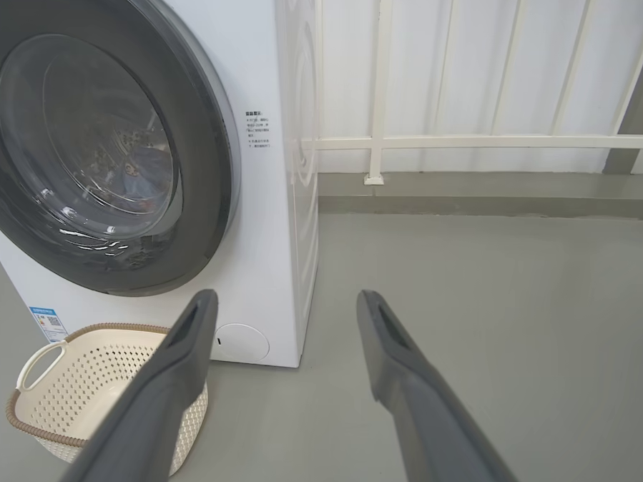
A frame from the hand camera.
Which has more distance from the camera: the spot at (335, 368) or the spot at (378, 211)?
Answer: The spot at (378, 211)
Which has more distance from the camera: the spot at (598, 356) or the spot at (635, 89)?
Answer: The spot at (635, 89)
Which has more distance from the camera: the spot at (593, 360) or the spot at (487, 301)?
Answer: The spot at (487, 301)
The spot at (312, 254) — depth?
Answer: About 29.9 inches
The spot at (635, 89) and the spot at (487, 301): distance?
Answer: About 34.0 inches
